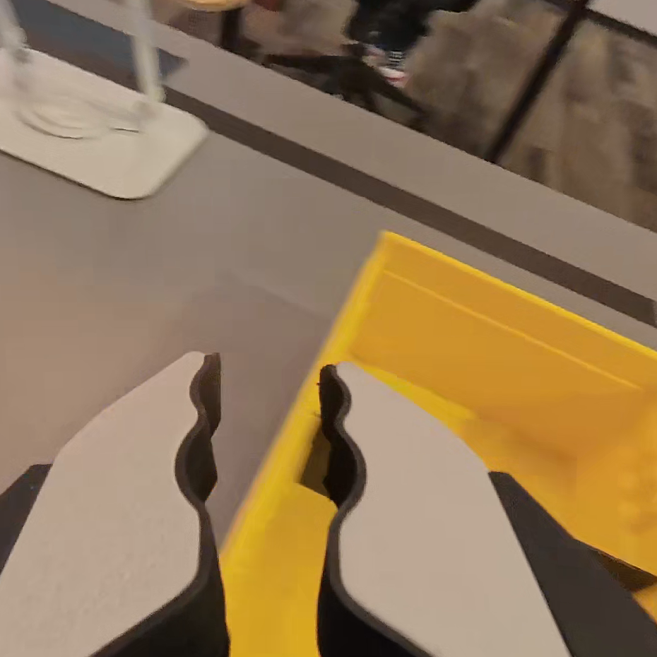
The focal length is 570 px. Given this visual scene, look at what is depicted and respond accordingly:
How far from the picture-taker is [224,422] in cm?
36.6

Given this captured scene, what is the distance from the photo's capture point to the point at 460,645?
6.3cm

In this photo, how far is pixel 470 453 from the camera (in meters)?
0.098

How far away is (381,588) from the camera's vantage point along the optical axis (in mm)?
70

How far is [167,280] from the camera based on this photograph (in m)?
0.440

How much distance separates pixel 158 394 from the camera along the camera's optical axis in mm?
106

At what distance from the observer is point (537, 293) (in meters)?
0.583

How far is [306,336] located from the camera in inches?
17.53

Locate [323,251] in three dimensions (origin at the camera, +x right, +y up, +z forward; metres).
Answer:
(-0.009, 0.063, 0.527)

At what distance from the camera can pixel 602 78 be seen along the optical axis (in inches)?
140.16
